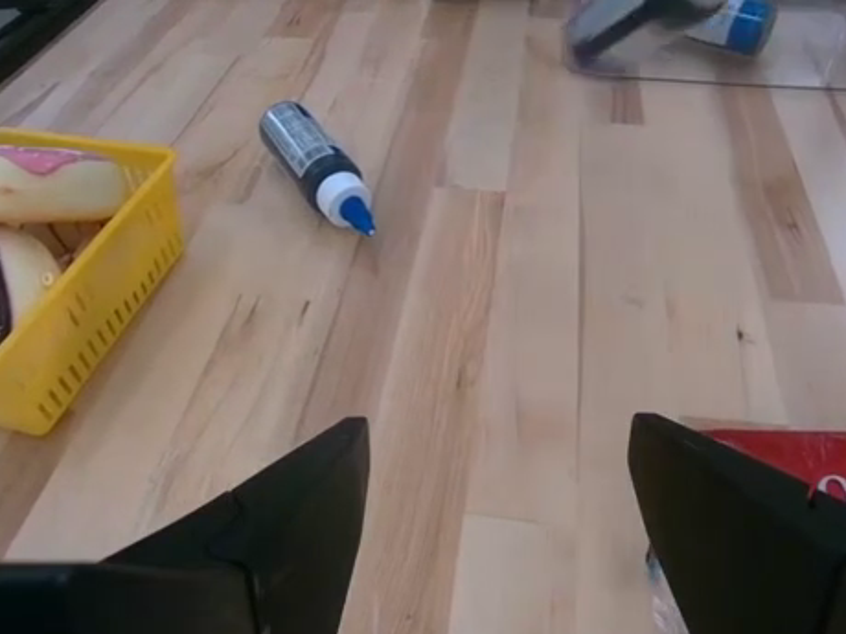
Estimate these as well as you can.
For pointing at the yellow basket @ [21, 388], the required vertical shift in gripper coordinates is down.
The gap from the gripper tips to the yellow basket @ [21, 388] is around 22.4 cm.
